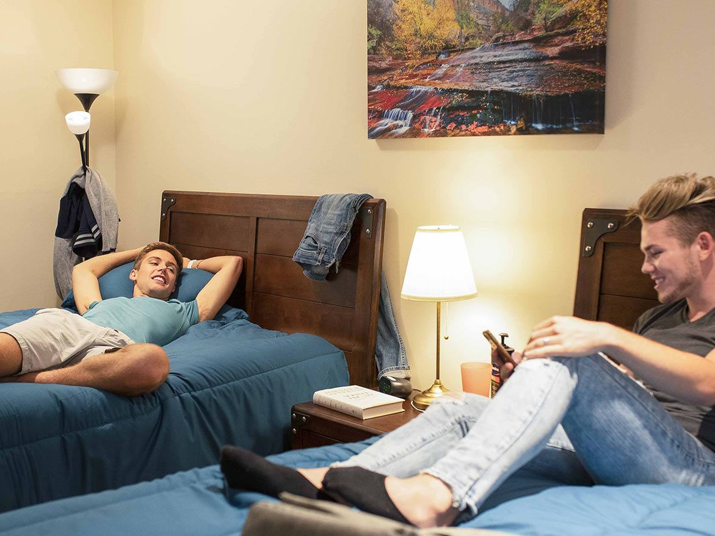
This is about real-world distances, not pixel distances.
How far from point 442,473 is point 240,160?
98.3 inches

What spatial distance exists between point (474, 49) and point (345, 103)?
0.68 m

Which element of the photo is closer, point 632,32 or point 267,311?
point 632,32

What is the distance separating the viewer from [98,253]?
4134 millimetres

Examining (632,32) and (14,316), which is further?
(14,316)

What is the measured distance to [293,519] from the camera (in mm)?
1170

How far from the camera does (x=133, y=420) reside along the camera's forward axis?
2359 mm

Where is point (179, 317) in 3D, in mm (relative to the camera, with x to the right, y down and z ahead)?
(-713, 200, 3143)

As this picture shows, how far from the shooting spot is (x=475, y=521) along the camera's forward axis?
1564mm

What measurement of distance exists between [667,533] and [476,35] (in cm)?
187

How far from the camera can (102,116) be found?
4.48 metres

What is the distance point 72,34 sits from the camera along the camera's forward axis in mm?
4344

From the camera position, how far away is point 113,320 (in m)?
2.92

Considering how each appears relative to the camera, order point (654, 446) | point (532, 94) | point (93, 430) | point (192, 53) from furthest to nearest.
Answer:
point (192, 53) > point (532, 94) > point (93, 430) > point (654, 446)

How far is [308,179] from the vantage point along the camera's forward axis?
3461 millimetres

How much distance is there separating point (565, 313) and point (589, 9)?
38.8 inches

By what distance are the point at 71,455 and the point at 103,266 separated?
148cm

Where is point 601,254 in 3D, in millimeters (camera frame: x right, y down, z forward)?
(765, -43, 2519)

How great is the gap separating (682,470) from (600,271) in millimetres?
892

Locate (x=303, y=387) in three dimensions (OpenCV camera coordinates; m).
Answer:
(-0.20, 0.45, 2.93)

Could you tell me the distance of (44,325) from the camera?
2.47 m

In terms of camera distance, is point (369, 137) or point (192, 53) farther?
point (192, 53)

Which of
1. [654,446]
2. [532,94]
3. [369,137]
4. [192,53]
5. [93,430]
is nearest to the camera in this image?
[654,446]
